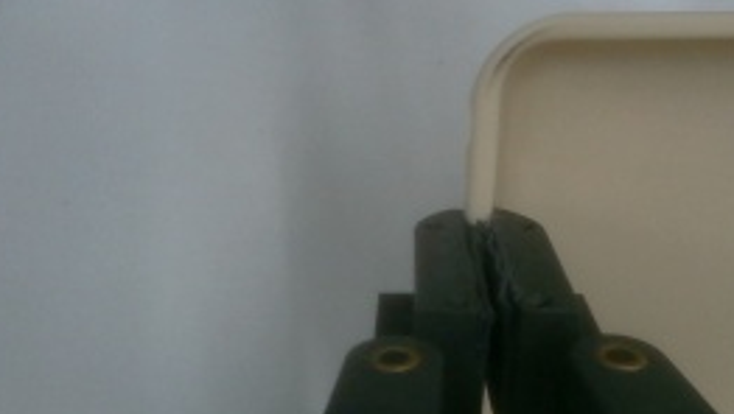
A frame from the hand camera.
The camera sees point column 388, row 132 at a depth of 0.196 meters.
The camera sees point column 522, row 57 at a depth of 0.102 meters.
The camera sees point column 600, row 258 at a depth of 0.111 meters.
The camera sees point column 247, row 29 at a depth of 0.206 meters.
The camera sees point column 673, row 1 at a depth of 0.240 meters.
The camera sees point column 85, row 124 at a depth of 0.184 meters.
